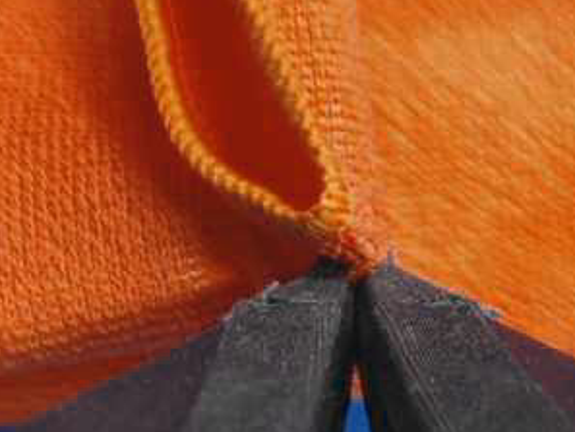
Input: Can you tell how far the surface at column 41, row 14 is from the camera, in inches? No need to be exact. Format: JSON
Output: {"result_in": 7}
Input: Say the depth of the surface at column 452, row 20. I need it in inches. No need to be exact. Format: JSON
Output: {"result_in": 8}
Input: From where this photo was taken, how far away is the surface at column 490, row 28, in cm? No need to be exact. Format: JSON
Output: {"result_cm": 21}
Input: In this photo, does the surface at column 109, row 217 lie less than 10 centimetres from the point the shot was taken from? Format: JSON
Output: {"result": false}
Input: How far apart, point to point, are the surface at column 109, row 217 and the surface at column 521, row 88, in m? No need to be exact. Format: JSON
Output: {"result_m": 0.07}
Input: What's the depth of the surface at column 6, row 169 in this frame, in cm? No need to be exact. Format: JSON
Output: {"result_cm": 17}
